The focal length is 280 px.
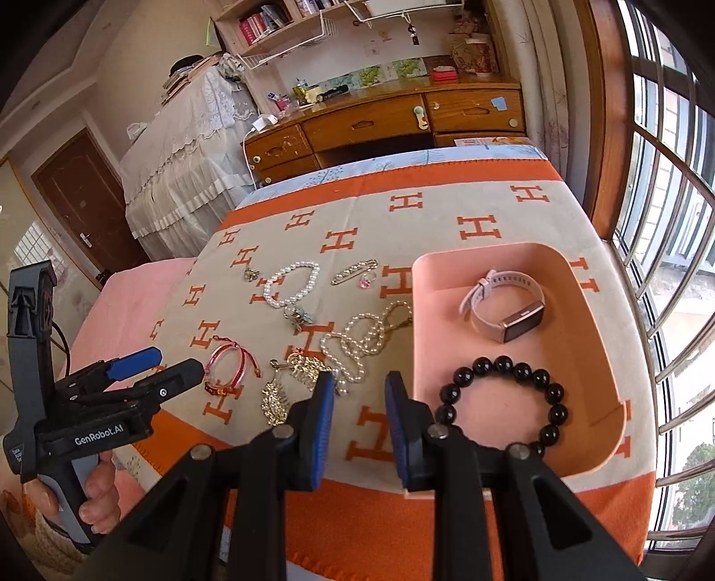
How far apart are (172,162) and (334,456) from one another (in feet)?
5.715

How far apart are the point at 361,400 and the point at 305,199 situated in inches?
15.16

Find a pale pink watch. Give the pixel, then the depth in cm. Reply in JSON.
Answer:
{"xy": [505, 304], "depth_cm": 21.0}

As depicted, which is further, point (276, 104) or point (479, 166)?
point (276, 104)

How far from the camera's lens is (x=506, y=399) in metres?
0.166

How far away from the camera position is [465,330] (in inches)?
8.29

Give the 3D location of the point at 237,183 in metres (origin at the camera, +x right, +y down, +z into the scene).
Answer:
(-0.607, -0.629, 1.177)

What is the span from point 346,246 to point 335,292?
7.4 centimetres

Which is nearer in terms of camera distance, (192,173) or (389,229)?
(389,229)

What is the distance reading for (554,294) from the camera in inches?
7.38

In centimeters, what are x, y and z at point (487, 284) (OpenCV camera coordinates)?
(10.8, -2.0, 20.9)

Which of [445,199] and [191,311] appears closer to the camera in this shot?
[445,199]

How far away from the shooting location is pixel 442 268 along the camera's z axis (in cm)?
22.3

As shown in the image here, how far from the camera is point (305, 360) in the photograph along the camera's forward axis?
0.246 metres

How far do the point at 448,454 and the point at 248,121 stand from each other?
1572mm

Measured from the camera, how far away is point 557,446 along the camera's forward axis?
5.08 inches

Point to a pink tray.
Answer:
(595, 358)

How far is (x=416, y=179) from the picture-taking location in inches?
15.24

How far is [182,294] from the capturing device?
0.422 m

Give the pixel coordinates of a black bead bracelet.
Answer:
[505,398]
